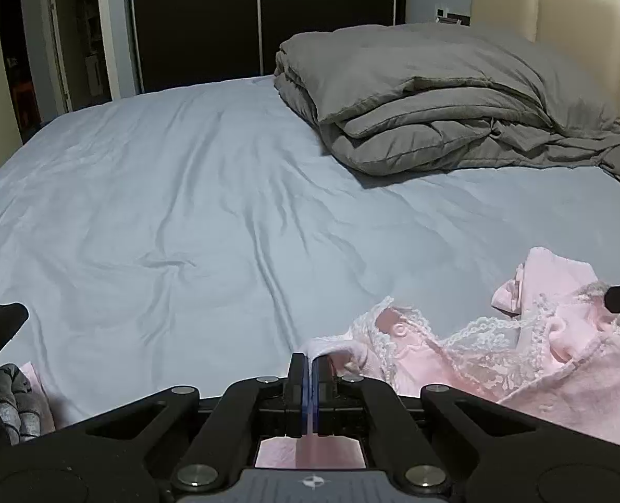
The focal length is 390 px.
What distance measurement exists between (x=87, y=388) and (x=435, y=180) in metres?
0.624

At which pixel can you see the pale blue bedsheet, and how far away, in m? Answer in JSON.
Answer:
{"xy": [186, 213], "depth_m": 0.566}

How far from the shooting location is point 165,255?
0.482 m

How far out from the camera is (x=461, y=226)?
1.792 feet

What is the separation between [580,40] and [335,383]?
1.565 m

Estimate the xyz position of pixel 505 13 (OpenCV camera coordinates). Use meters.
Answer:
(0.858, -1.070, 1.335)

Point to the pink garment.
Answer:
[587,390]

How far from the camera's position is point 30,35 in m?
2.402

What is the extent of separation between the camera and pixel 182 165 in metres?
0.722

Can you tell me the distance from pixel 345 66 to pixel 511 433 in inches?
31.75

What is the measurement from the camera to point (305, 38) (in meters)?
1.164

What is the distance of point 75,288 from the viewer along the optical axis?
42.9 centimetres

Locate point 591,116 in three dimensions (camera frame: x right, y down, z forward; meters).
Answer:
(0.771, -0.384, 0.819)

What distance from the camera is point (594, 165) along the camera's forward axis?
0.806 metres

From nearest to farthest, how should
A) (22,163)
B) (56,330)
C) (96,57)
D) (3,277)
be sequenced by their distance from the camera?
1. (56,330)
2. (3,277)
3. (22,163)
4. (96,57)

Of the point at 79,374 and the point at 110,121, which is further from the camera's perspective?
the point at 110,121

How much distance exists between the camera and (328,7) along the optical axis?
2144 millimetres

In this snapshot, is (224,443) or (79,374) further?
(79,374)

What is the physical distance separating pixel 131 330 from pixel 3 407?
0.186 meters
